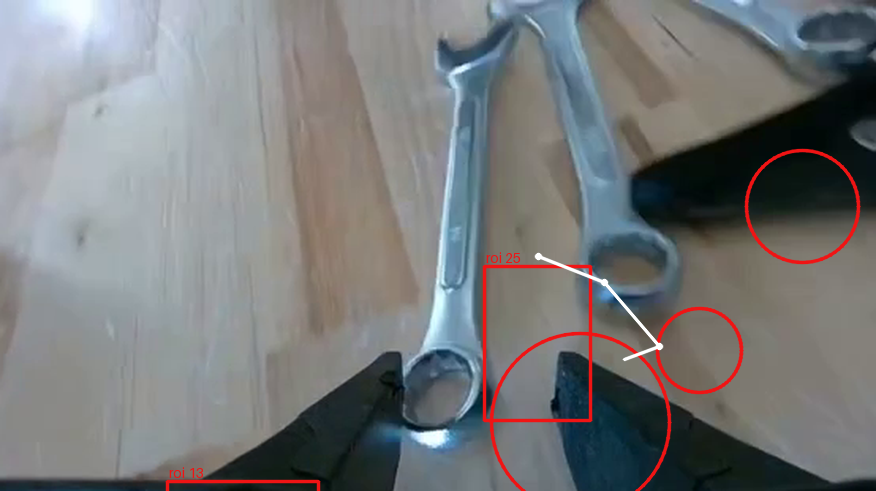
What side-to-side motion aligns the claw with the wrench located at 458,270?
0.6 cm to the left
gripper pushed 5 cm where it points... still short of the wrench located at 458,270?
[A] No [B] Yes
A
